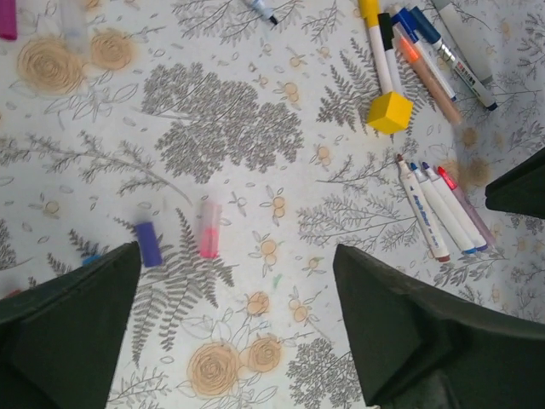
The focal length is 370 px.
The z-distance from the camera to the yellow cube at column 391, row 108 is 12 in.
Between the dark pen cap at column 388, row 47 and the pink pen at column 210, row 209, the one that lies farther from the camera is the dark pen cap.
